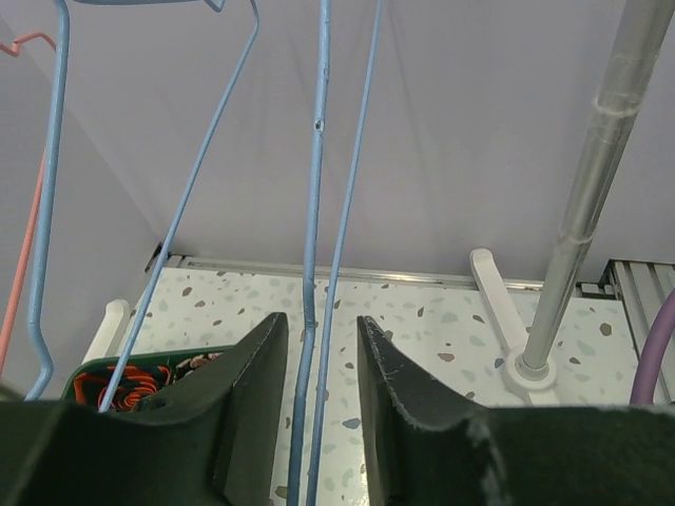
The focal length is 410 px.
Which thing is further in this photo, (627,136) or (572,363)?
(572,363)

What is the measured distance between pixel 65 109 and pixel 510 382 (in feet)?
2.218

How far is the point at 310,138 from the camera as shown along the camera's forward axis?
0.513 meters

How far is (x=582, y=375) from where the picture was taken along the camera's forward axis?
48.3 cm

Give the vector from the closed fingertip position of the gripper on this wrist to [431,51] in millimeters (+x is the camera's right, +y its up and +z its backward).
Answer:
(94, 226, -253)

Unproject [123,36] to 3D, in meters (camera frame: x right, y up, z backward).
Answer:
(-0.248, 0.248, -0.457)

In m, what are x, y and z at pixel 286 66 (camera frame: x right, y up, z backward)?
(-0.063, 0.206, -0.446)

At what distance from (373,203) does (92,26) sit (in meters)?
0.391

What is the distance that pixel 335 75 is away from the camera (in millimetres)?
442

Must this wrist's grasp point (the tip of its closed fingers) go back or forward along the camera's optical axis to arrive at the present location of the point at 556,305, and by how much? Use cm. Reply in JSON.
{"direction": "forward", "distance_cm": 20.8}

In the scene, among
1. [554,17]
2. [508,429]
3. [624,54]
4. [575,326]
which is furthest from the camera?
[575,326]

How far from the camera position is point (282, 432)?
1.607ft

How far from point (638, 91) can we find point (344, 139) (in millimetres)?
335

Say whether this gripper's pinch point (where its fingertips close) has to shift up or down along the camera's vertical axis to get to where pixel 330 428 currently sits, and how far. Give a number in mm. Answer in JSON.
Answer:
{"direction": "down", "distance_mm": 180}

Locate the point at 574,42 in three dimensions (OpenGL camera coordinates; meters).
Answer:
(0.209, 0.195, -0.370)

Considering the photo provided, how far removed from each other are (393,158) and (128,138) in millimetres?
378

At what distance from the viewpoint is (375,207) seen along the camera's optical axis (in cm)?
57.7

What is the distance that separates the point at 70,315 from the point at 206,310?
183mm

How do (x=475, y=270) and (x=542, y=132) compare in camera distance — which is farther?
(x=475, y=270)

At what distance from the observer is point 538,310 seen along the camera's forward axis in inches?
14.97

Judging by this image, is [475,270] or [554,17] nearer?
[554,17]

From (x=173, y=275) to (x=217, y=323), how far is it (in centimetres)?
14.0

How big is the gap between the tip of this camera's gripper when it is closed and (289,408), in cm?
40.3

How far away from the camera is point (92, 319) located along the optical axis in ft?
1.998

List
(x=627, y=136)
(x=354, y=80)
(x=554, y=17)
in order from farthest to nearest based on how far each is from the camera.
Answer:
(x=354, y=80)
(x=554, y=17)
(x=627, y=136)

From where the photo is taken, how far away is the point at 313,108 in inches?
18.85

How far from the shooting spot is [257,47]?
0.436 metres
